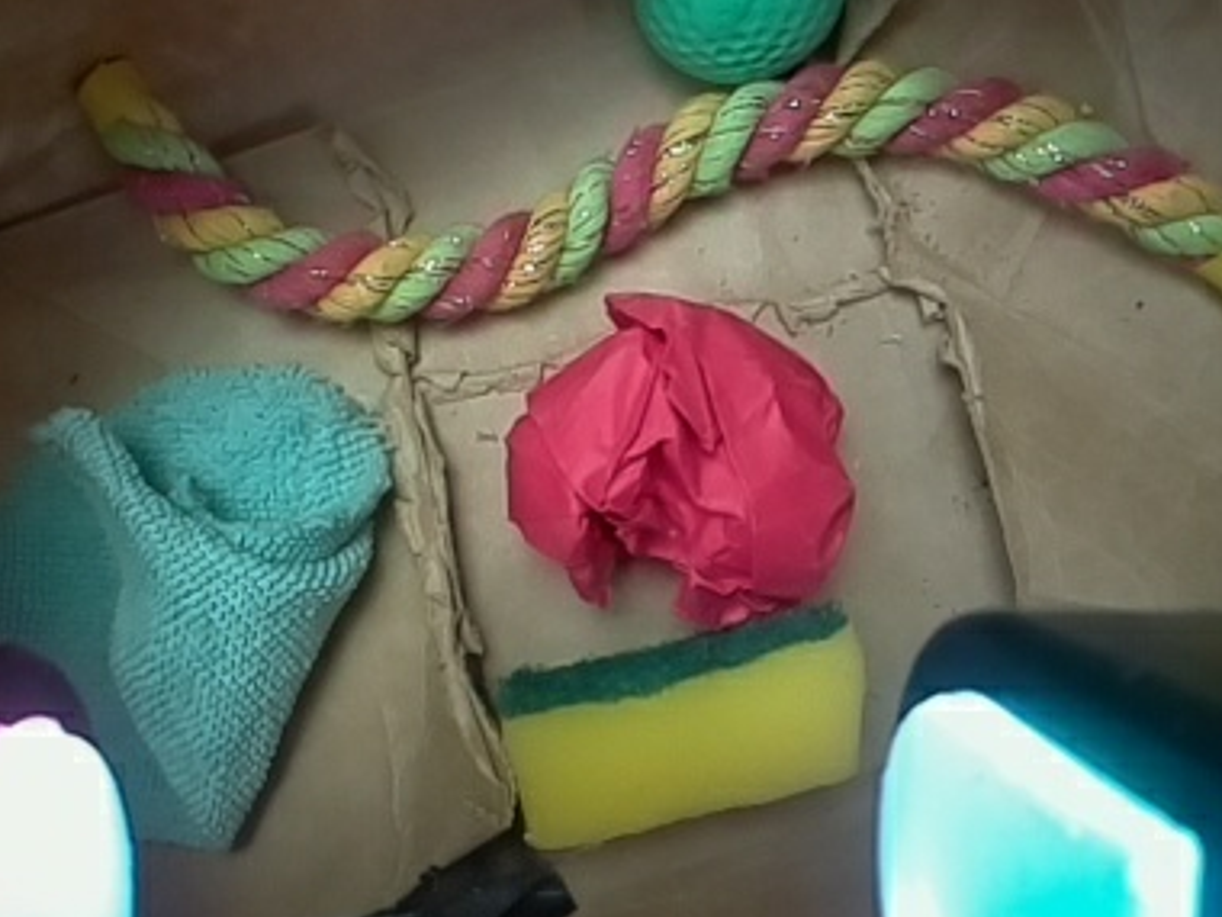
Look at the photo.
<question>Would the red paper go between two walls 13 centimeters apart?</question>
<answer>yes</answer>
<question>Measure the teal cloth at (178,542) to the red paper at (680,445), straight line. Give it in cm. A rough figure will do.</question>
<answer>Estimated: 9 centimeters.</answer>
